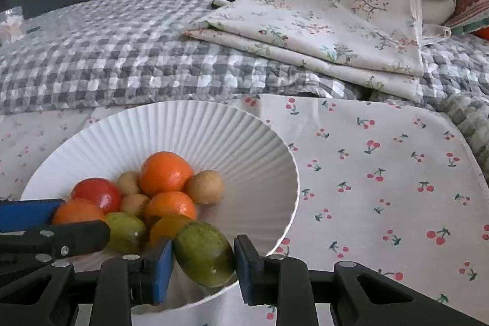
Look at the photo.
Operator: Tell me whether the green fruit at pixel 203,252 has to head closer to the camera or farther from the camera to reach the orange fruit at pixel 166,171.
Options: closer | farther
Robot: farther
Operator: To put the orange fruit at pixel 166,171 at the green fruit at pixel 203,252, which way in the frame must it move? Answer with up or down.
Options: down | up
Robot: down
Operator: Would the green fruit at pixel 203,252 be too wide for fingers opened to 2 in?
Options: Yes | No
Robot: No
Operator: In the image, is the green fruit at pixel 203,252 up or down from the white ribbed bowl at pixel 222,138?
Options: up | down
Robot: down
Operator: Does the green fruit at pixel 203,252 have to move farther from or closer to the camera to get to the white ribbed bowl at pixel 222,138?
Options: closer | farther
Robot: farther
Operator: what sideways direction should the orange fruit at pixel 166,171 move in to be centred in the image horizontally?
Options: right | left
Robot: right
